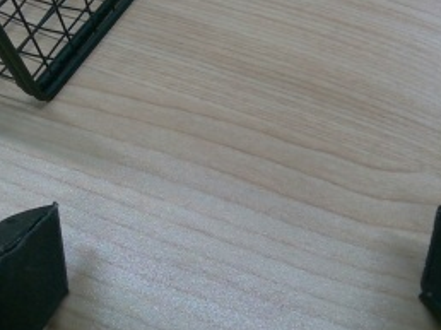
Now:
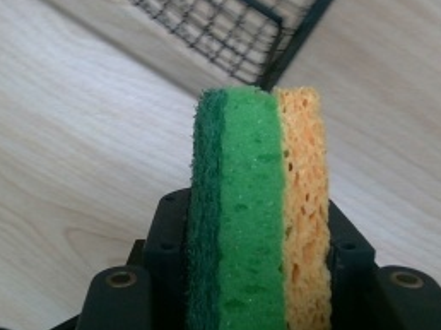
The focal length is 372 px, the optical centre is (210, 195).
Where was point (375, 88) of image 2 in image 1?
[223, 60]
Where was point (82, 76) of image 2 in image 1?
out of view
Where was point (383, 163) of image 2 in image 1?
[259, 155]
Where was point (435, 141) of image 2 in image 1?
[335, 111]
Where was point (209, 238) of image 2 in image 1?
on the gripper
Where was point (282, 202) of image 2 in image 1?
out of view
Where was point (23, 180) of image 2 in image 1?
out of view
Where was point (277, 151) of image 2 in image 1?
moved
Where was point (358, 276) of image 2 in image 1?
on the gripper
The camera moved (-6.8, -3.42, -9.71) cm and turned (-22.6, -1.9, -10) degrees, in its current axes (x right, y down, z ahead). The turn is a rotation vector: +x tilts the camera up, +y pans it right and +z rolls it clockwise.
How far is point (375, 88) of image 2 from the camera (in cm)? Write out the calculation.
Match in image 1: (223, 60)
Lens distortion: small
With the camera's turn undone = (223, 60) rotated by (22.6, 1.9, 10) degrees = (286, -139)
Disparity in y = -139 - 88 = -227 px
Pixels from centre = -139 - 195 = -334 px
Depth = (focal length * move down - pixels from centre * move ahead) / disparity = (372 * (-3.42) - (-334) * (-9.71)) / (-227) = (-1272.24 - 3243.14) / (-227) = -4515.38 / (-227) = 19.9 cm
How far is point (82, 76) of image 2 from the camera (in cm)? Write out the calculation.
Match in image 1: out of view, so can't triangulate
Depth by eye ≈ 20.0 cm
